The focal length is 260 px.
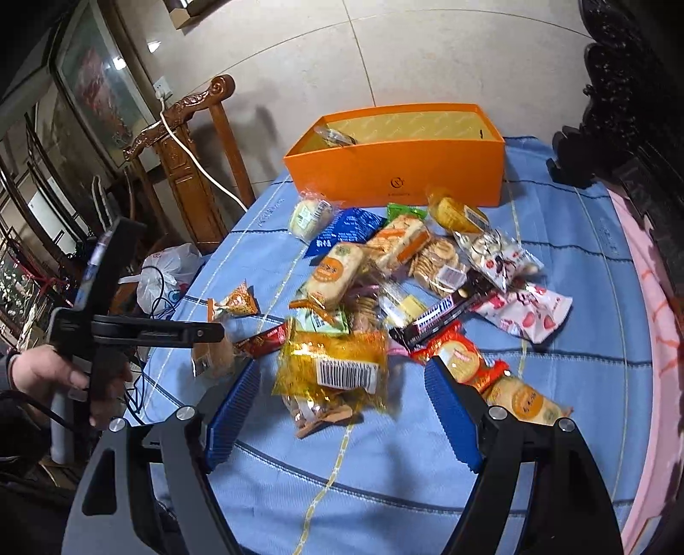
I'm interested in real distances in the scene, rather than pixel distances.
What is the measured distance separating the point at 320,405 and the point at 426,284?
0.575 ft

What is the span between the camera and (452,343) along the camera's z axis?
0.233m

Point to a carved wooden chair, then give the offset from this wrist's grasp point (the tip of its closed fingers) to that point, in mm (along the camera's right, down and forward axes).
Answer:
[188,141], offset (-430, -449, 420)

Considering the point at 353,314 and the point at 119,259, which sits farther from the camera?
the point at 353,314

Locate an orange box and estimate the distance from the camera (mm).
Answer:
(398, 167), 343 mm

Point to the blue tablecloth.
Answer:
(569, 239)

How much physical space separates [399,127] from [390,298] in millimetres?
400

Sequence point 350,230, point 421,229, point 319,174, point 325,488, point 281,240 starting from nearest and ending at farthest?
1. point 325,488
2. point 421,229
3. point 350,230
4. point 319,174
5. point 281,240

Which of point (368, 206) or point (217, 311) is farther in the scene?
point (368, 206)

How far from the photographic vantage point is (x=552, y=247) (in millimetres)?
280

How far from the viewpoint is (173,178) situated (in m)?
0.668

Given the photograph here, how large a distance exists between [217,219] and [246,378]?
0.760 metres

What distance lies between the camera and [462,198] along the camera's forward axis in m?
0.359

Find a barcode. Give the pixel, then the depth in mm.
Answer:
(338, 367), 206 mm

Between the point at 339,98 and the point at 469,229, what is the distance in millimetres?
443

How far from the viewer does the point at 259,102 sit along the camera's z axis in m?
0.535

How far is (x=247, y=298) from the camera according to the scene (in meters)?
0.354

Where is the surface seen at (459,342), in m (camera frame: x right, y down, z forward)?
(0.109, 0.049, 0.231)

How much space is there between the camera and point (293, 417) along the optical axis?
23.6cm

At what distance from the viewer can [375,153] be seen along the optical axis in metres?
0.333

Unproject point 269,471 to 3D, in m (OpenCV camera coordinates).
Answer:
(-0.078, 0.188, 0.220)
